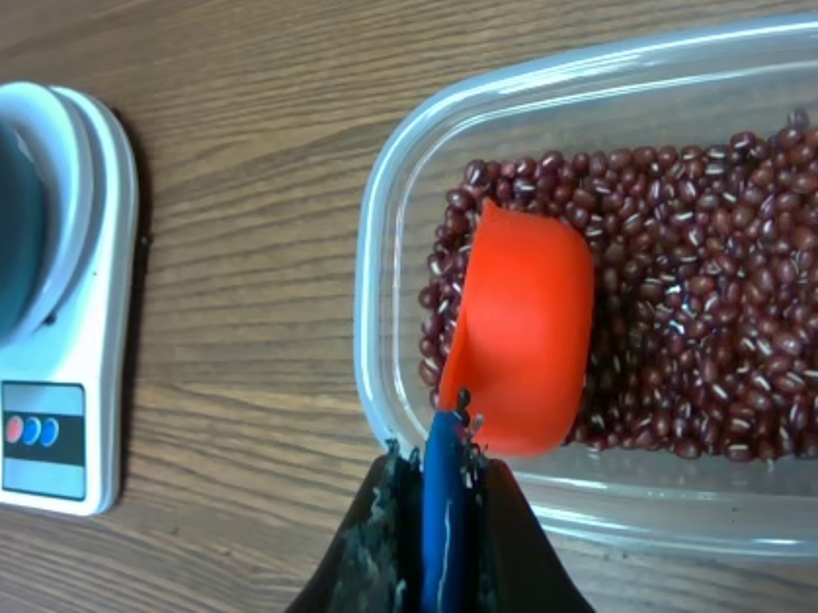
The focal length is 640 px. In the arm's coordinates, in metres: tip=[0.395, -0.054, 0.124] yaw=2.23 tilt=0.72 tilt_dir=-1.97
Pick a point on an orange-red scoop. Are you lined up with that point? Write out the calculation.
Orange-red scoop: pixel (520, 328)
Going straight down, the gripper lands at: (600, 435)
Offset right in the picture ≈ -0.006 m
Offset up in the picture ≈ 0.028 m
Picture right, in the arm's axes = (cos(yaw), sin(yaw)) = (cos(2.23), sin(2.23)) = (-0.612, 0.790)
Picture up, in the arm's axes = (-sin(yaw), cos(yaw)) = (-0.790, -0.612)
Move = offset right × picture right + offset up × picture up = -0.006 × (-0.612, 0.790) + 0.028 × (-0.790, -0.612) = (-0.018, -0.022) m
New position = tip + move = (0.395, -0.054) + (-0.018, -0.022) = (0.377, -0.076) m
Distance to move = √((-0.018)² + (-0.022)²) = 0.028 m
Lined up (within 0.02 m)? 0.028 ≥ 0.02, so no
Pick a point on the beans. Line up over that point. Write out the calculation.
Beans: pixel (760, 282)
Going straight down, the gripper lands at: (600, 435)
Offset right in the picture ≈ 0.046 m
Offset up in the picture ≈ 0.044 m
Picture right, in the arm's axes = (cos(yaw), sin(yaw)) = (cos(2.23), sin(2.23)) = (-0.612, 0.790)
Picture up, in the arm's axes = (-sin(yaw), cos(yaw)) = (-0.790, -0.612)
Move = offset right × picture right + offset up × picture up = 0.046 × (-0.612, 0.790) + 0.044 × (-0.790, -0.612) = (-0.063, 0.009) m
New position = tip + move = (0.395, -0.054) + (-0.063, 0.009) = (0.332, -0.045) m
Distance to move = √((-0.063)² + 0.009²) = 0.064 m
Lined up before moving (within 0.02 m)? 0.064 ≥ 0.02, so no
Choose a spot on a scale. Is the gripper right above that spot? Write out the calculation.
Scale: pixel (40, 379)
Going straight down, the gripper lands at: (600, 435)
Offset right in the picture ≈ -0.278 m
Offset up in the picture ≈ 0.015 m
Picture right, in the arm's axes = (cos(yaw), sin(yaw)) = (cos(2.23), sin(2.23)) = (-0.612, 0.790)
Picture up, in the arm's axes = (-sin(yaw), cos(yaw)) = (-0.790, -0.612)
Move = offset right × picture right + offset up × picture up = -0.278 × (-0.612, 0.790) + 0.015 × (-0.790, -0.612) = (0.158, -0.229) m
New position = tip + move = (0.395, -0.054) + (0.158, -0.229) = (0.553, -0.283) m
Distance to move = √(0.158² + (-0.229)²) = 0.278 m
Lined up (within 0.02 m)? 0.278 ≥ 0.02, so no
